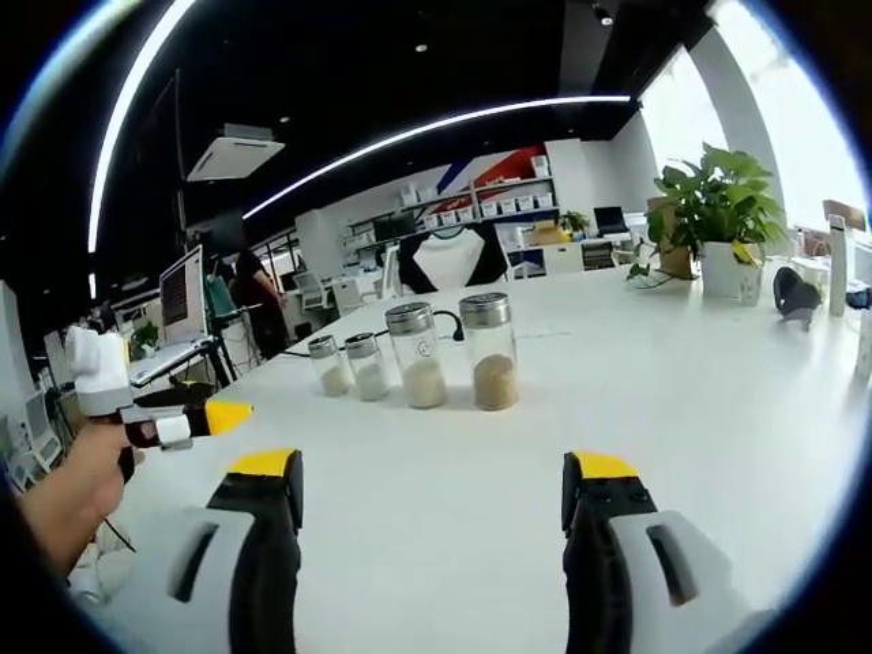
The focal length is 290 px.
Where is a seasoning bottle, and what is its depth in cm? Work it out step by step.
Pixel: (410, 320)
Edge pixels: (398, 360), (437, 351)
Size in pixels = √((437 - 398)² + (360 - 351)²) = 40 px
Physical size ≈ 4.6 cm
Distance = focal length × physical size / size in pixels = 290 × 4.6 / 40 = 33.4 cm
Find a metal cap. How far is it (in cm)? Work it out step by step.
Pixel: (485, 309)
Edge pixels: (459, 310), (510, 310)
Size in pixels = 510 - 459 = 51 px
Physical size ≈ 5.2 cm
Distance = focal length × physical size / size in pixels = 290 × 5.2 / 51 = 29.6 cm
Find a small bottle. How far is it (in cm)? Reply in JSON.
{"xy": [361, 348], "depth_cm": 36.8}
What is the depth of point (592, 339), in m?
0.42
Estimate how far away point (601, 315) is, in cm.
50.9
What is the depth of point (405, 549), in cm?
15.6
